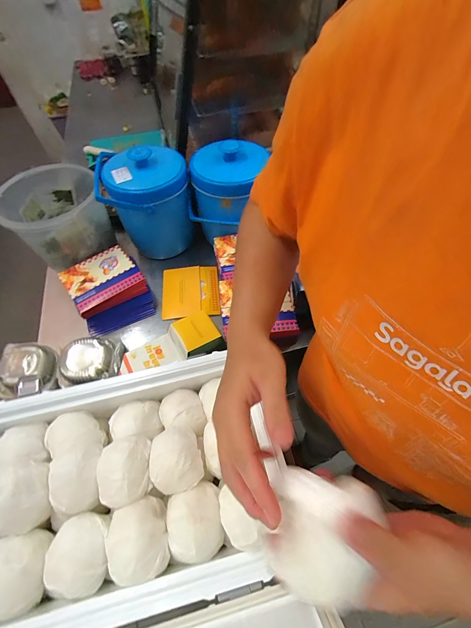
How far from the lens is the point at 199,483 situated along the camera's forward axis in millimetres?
430

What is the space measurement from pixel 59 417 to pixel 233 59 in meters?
0.903

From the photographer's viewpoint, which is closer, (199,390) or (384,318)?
(384,318)

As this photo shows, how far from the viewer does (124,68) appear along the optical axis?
63.39 inches

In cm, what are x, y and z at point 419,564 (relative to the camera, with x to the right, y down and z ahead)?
(13.4, 18.2, 20.7)

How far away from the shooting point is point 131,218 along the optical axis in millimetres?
723

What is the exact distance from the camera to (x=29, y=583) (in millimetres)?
377

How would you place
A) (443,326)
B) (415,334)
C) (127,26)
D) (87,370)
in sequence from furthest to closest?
(127,26)
(87,370)
(415,334)
(443,326)

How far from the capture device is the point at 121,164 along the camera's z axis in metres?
0.720

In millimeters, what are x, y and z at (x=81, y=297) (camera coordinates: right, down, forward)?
(-377, -40, 697)

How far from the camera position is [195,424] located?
489 mm

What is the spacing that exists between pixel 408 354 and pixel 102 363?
1.954 feet

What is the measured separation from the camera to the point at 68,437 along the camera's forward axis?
0.473m

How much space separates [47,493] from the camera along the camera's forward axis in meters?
0.422

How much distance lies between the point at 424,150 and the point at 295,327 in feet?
1.644

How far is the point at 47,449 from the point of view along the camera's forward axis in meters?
0.471

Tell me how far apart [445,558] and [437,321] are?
0.581 ft

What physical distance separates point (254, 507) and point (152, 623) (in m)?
0.243

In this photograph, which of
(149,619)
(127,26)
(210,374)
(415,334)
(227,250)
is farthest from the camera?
(127,26)

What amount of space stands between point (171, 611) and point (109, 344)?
19.43 inches

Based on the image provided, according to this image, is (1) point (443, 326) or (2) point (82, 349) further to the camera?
(2) point (82, 349)

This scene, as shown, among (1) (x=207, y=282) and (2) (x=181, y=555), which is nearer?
(2) (x=181, y=555)

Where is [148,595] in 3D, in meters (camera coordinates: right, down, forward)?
(-0.109, 0.352, 0.355)
